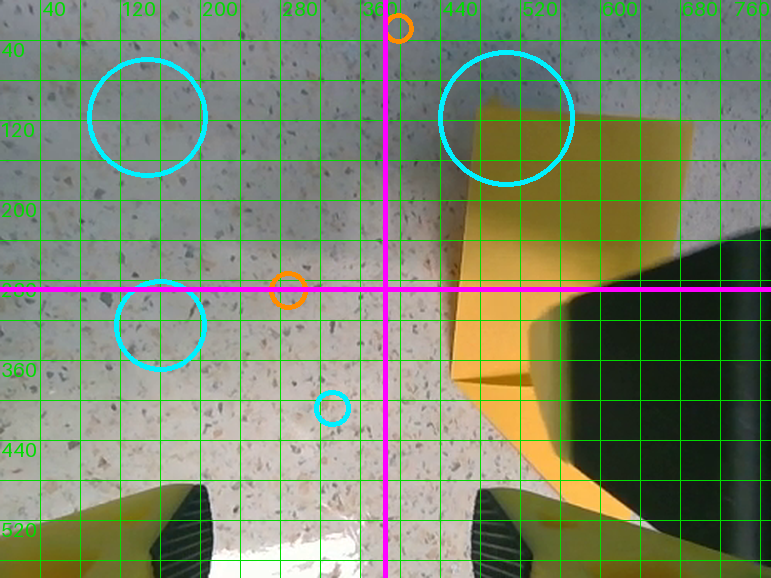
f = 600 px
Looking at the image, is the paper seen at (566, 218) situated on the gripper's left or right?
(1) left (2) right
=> 2
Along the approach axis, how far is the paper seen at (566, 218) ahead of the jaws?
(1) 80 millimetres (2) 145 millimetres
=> 2
